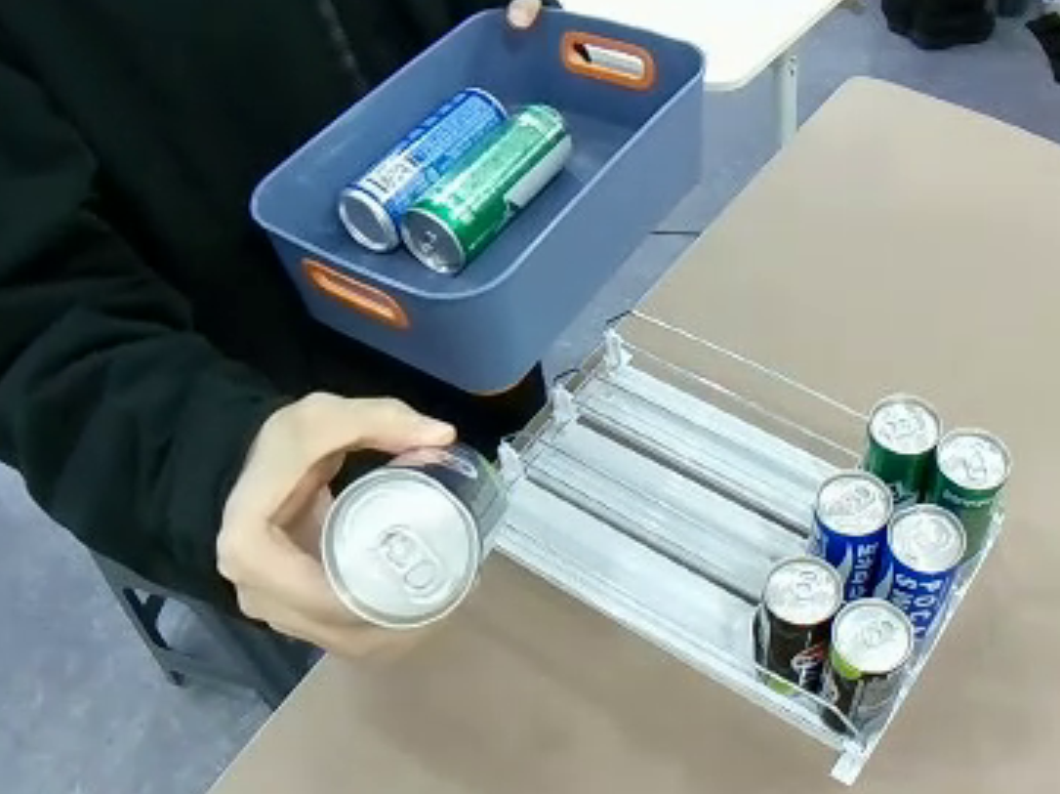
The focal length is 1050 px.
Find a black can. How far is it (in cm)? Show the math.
Position in the image: (803, 596)
Edges: (756, 614), (830, 633)
Span in pixels = √((830 - 756)² + (633 - 614)²) = 76 px
Real span ≈ 4.9 cm
Depth = focal length × real span / span in pixels = 1050 × 4.9 / 76 = 67.7 cm
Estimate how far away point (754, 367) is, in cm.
92.3
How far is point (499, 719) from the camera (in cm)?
77.1
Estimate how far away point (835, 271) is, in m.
0.980
